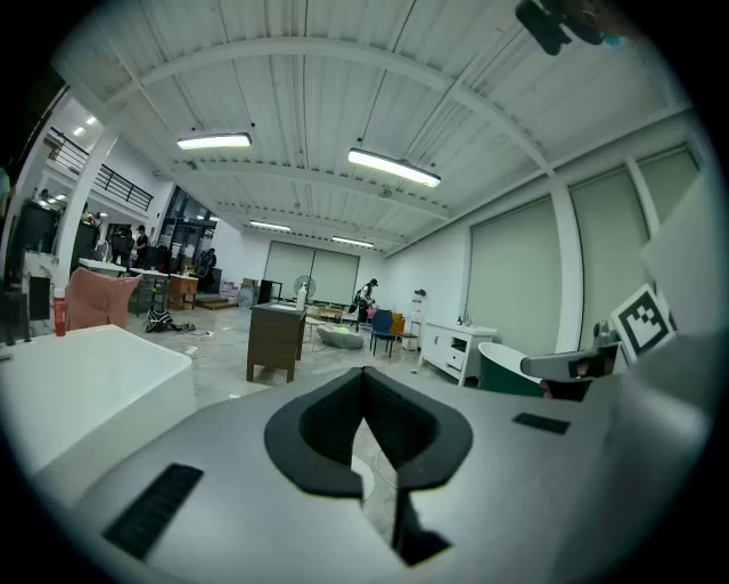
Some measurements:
Please tell me whether the point at x=451, y=202 or the point at x=456, y=356 is farther from the camera.
point at x=451, y=202
How far does the camera sit from the point at x=436, y=253? (in feet) Just the number.
11.7
I want the one farther from the camera, the point at x=376, y=186 or the point at x=244, y=267.
point at x=244, y=267
What is the depth value of the point at x=469, y=372? (in feet) Just the number.
5.9
Using depth, how far is the point at x=245, y=281 from the point at x=436, y=253? (in feet) Just the number.
19.5
From the camera, how far is the point at x=245, y=281? (in feet) Just the number.
17.3
